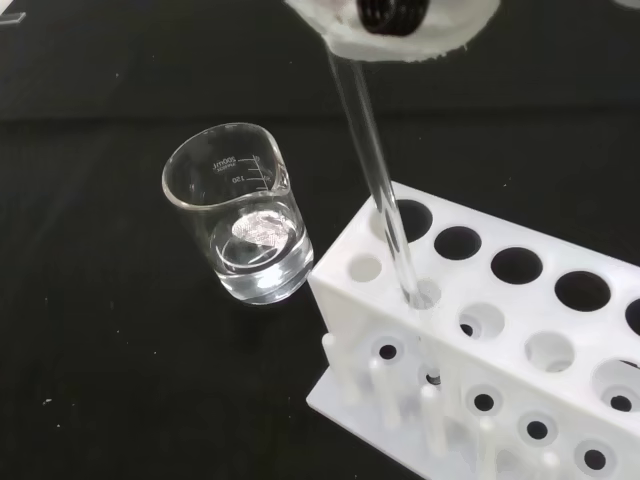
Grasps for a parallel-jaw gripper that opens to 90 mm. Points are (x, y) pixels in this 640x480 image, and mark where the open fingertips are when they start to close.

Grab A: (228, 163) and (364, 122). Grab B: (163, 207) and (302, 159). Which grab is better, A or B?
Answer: B

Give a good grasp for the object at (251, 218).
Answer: [[165, 231], [305, 168]]

